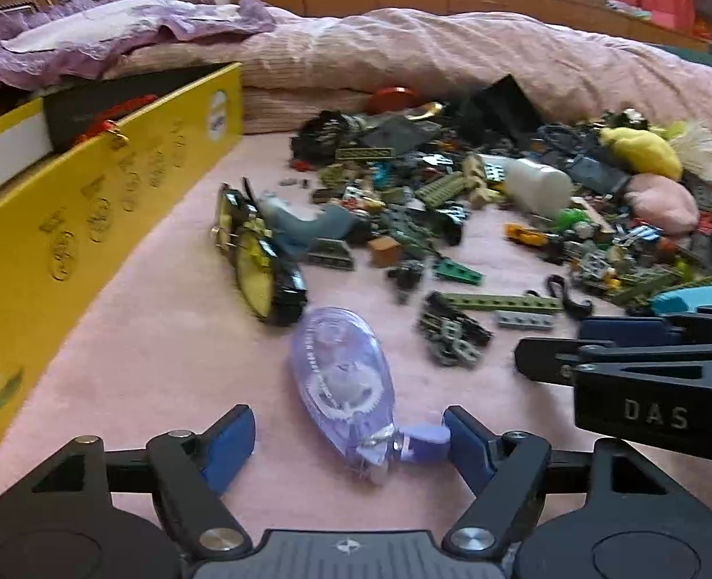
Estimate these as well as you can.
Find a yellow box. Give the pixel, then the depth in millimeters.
(x=27, y=250), 162 mm
